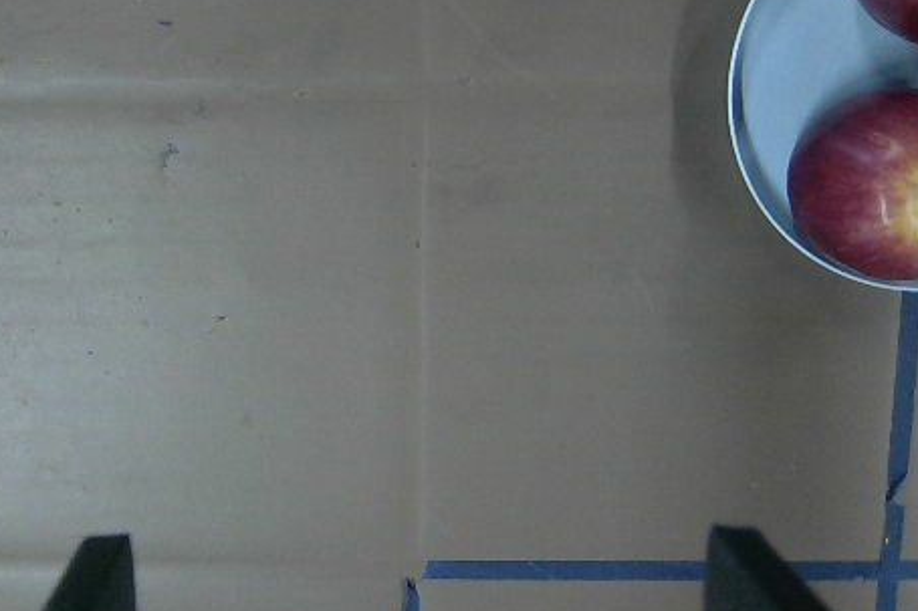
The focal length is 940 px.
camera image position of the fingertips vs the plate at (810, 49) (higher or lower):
lower
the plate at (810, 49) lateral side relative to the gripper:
right
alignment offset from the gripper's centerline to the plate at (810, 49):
right by 0.20 meters, up by 0.11 meters
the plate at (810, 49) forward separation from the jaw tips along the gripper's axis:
0.28 meters
